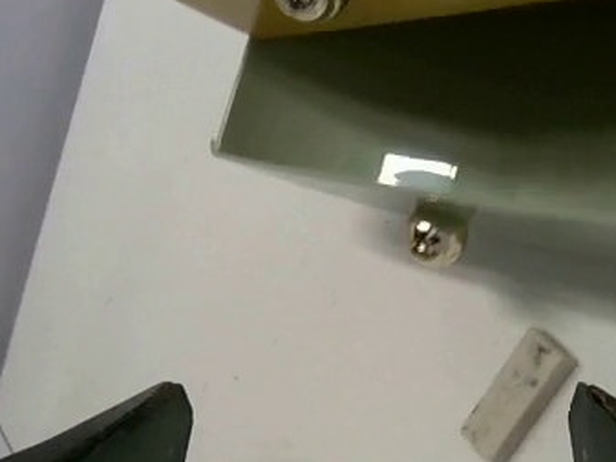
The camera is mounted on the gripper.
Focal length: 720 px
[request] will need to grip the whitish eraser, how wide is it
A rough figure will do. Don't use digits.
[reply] twenty-three millimetres
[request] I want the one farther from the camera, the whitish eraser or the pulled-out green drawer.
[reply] the whitish eraser
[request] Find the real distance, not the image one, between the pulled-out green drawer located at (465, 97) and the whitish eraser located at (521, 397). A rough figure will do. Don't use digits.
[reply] one hundred seventeen millimetres
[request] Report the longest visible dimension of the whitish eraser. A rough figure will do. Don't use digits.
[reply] fifty-six millimetres
